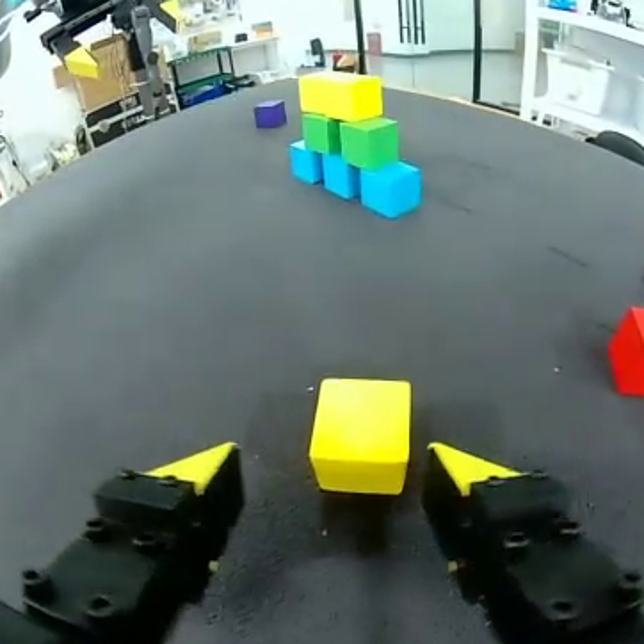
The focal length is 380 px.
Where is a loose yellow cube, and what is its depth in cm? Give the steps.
Pixel: (362, 431)
Edges: (312, 434), (410, 438)
Span in pixels = √((410 - 312)² + (438 - 434)²) = 98 px
Actual span ≈ 2.9 cm
Depth = focal length × actual span / span in pixels = 380 × 2.9 / 98 = 11.2 cm
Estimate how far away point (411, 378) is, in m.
0.157
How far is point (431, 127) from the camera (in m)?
0.397
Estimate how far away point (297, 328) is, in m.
0.182
